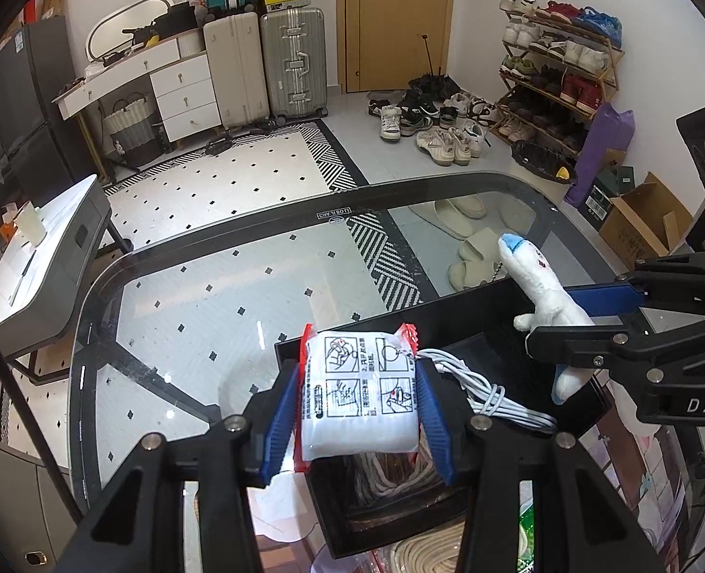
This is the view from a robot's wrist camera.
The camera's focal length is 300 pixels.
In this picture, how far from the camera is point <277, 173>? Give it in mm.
Somewhere near 1183 mm.
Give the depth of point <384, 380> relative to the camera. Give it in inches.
Approximately 4.2 in.
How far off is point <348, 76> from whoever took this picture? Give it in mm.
That's 1797 mm.
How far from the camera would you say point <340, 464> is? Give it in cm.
Depth: 15.5 cm.
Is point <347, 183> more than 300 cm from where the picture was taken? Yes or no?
no
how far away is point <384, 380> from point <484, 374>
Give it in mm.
About 148 mm, straight-line.
